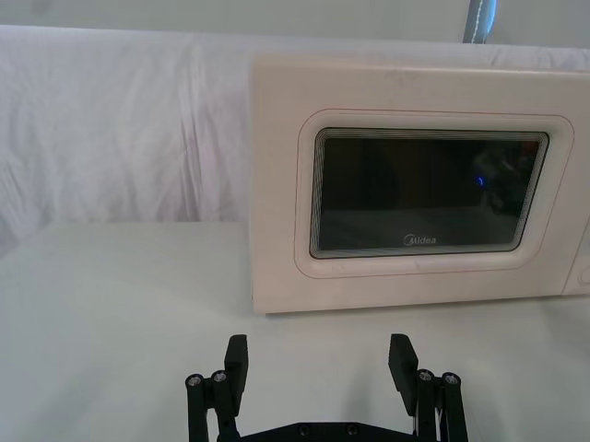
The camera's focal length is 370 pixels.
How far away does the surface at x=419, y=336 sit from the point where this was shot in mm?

362 mm

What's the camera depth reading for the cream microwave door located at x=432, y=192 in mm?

347 mm

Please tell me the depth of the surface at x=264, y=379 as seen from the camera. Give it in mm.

310 mm

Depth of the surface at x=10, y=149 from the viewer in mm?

616 mm

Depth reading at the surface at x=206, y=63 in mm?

603 mm

